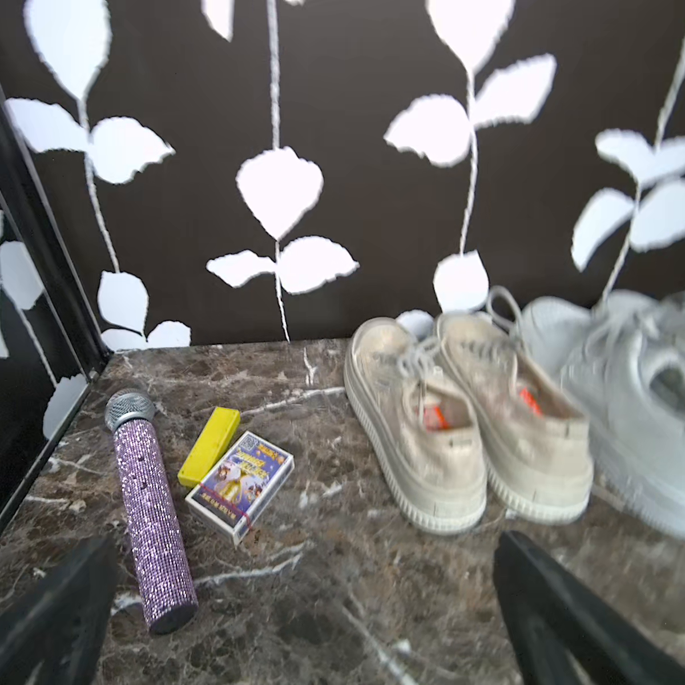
I need the length of the purple rhinestone microphone. (Unit: cm) Return JSON.
=> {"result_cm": 22.2}
Who's closer to the camera, the purple rhinestone microphone or the shoe seen at [412, 410]? Return JSON.
=> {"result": "purple rhinestone microphone"}
